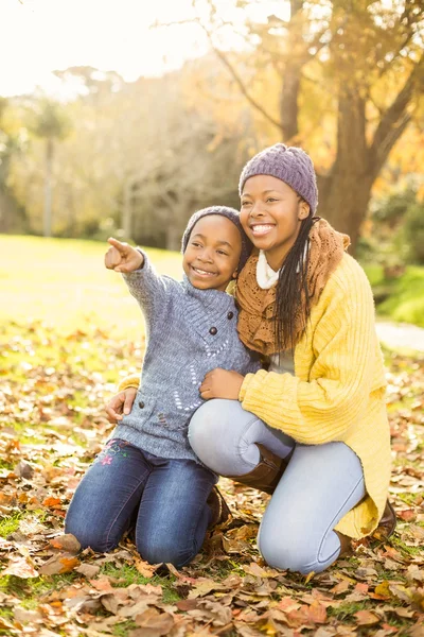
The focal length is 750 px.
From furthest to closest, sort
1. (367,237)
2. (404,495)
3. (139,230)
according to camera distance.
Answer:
1. (139,230)
2. (367,237)
3. (404,495)

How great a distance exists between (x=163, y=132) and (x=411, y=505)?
2789 centimetres

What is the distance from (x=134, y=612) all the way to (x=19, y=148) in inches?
1343

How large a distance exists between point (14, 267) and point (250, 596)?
14.0 meters

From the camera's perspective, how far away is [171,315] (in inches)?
127

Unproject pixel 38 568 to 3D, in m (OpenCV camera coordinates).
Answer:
(-0.65, 0.94, 2.82)

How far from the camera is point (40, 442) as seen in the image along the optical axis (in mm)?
4570

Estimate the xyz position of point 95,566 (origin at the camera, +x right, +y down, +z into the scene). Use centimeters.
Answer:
(-44, 95, 288)

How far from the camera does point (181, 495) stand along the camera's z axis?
3.07m

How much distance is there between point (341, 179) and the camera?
29.7ft

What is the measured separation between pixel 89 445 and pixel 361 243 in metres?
19.0

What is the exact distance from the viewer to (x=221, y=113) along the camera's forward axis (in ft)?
38.0

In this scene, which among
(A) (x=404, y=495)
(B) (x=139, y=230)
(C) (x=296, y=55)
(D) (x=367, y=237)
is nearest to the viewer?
(A) (x=404, y=495)

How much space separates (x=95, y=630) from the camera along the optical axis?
2.42 m

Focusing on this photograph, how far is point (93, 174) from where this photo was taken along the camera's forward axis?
31.5 meters

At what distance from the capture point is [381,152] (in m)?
8.97

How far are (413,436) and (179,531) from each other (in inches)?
114

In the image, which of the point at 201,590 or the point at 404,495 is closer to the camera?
the point at 201,590

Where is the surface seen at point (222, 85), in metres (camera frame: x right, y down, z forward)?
(0.16, -3.62, 11.70)

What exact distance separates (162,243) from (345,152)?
25607mm

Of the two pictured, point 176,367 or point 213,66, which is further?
point 213,66

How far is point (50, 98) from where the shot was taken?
94.7 ft

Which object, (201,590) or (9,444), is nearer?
(201,590)
